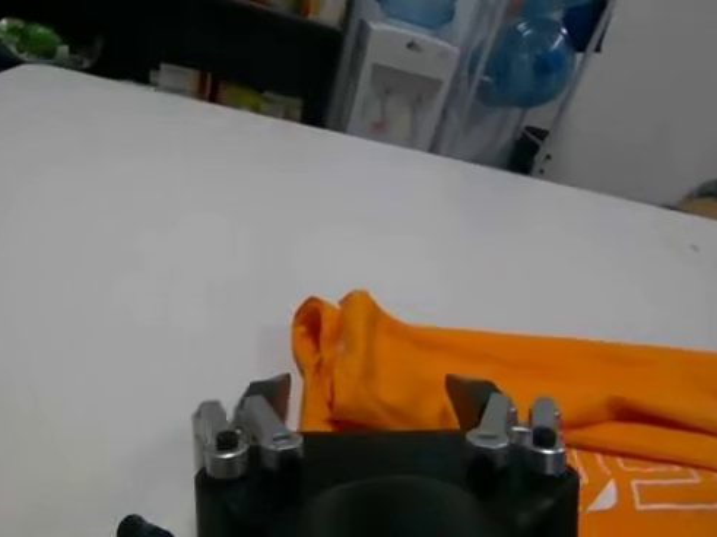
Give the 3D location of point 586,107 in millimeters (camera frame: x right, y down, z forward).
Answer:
(931, -659, 2002)

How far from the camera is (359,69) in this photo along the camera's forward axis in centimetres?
152.3

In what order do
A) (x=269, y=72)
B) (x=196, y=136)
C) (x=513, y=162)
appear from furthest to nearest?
(x=513, y=162) > (x=269, y=72) > (x=196, y=136)

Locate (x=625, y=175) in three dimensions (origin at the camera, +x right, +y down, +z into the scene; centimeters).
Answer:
(118.6, -41.1, 217.2)

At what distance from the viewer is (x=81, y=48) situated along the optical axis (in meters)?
1.673

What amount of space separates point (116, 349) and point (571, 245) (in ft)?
1.479

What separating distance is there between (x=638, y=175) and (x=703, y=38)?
555 millimetres

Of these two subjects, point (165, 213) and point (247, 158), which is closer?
point (165, 213)

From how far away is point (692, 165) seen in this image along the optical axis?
7.133 ft

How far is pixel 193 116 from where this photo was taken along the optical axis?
21.77 inches

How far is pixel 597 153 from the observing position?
2.109 metres

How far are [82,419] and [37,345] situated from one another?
5.2 cm

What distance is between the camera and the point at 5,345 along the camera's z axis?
214 mm

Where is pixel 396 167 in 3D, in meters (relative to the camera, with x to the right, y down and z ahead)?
(0.045, -0.122, 0.583)

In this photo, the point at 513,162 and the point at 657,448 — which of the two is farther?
the point at 513,162

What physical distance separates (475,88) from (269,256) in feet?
4.841

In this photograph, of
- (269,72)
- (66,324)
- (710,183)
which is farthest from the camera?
(710,183)

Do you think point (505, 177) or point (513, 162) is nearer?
point (505, 177)

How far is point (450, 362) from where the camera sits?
287 millimetres

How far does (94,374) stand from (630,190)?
8.014 ft

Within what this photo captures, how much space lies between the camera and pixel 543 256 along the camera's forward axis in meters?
0.471

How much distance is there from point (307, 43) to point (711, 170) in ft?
6.101

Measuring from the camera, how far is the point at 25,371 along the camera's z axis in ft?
0.675
